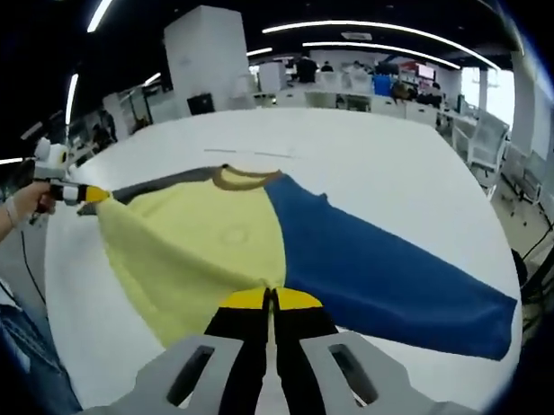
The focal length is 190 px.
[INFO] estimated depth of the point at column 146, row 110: 431.7cm
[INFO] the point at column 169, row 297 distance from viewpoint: 15.6cm
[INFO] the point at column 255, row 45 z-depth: 432.9cm
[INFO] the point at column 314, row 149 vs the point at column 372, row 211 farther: The point at column 314, row 149
